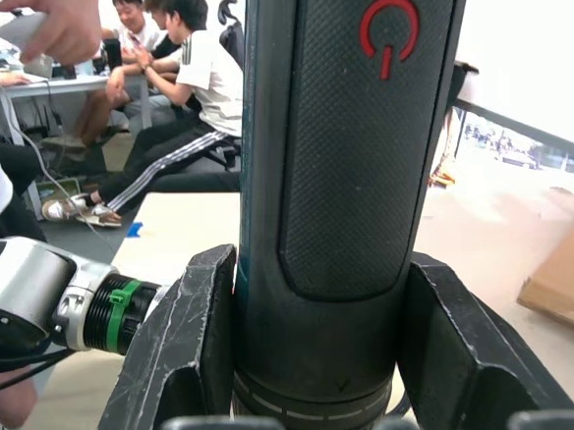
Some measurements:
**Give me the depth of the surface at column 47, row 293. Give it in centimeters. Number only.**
27.5

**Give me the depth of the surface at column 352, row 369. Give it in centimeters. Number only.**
7.6

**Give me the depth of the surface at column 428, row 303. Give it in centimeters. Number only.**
7.1

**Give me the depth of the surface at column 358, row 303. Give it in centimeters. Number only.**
7.1

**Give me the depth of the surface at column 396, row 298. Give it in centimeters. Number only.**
7.5

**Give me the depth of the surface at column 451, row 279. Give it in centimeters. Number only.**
7.3

